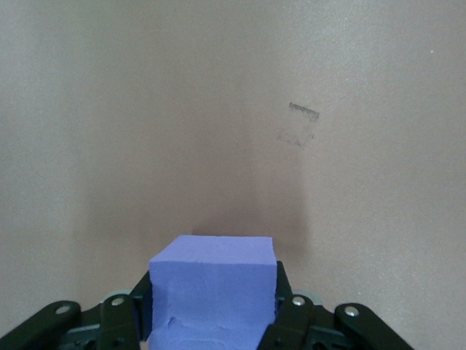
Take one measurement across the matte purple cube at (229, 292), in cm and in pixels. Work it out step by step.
Actual span ≈ 5.6 cm
Edges: (152, 292), (275, 292)
Span in the image = 275 - 152 = 123 px
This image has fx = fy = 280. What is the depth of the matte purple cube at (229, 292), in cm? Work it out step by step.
Distance = focal length × actual span / span in the image = 280 × 5.6 / 123 = 12.7 cm
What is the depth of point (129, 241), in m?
0.198
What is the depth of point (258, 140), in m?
0.184
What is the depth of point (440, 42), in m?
0.166
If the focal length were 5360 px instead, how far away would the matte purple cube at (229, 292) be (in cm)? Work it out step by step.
Distance = focal length × actual span / span in the image = 5360 × 5.6 / 123 = 244.0 cm
